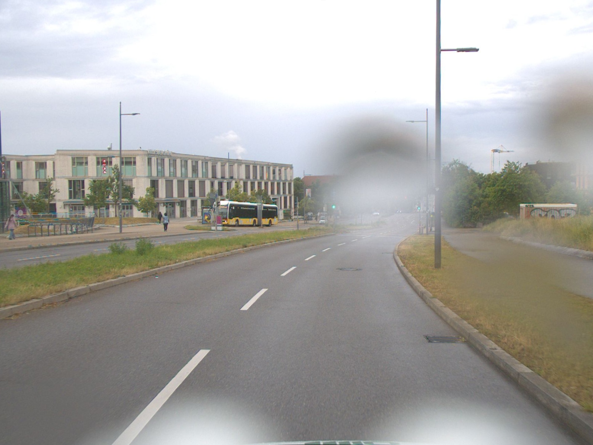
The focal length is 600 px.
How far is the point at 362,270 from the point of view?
1857 centimetres

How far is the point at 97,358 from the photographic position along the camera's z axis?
6609mm

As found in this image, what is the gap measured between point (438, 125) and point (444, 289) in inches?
233

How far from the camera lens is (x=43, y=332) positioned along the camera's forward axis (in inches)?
318

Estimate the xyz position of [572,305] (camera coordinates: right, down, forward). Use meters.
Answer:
(4.50, 1.28, 9.60)

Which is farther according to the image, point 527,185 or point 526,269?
point 527,185

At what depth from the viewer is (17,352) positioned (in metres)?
6.88

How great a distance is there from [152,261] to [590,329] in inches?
518

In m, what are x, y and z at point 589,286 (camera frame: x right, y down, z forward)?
(6.03, 1.24, 12.07)

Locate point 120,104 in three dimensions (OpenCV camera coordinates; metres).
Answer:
(-14.40, -9.19, 49.67)

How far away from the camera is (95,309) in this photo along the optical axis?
9.99 metres

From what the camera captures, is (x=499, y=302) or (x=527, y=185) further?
(x=527, y=185)

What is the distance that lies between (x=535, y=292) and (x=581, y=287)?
1.51 meters

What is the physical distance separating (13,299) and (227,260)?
12.0m

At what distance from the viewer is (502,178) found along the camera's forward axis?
67.0 metres

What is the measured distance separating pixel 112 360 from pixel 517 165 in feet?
221

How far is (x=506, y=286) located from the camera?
1221 centimetres

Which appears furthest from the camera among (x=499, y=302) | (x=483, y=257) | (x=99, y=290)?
(x=483, y=257)

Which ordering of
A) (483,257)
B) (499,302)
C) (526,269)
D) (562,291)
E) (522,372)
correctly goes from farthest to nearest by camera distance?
1. (483,257)
2. (526,269)
3. (562,291)
4. (499,302)
5. (522,372)

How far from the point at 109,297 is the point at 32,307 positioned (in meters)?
1.99

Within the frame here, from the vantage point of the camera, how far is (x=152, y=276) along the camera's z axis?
15533 millimetres

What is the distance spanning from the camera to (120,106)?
49.7 m

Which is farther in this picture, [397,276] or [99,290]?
[397,276]
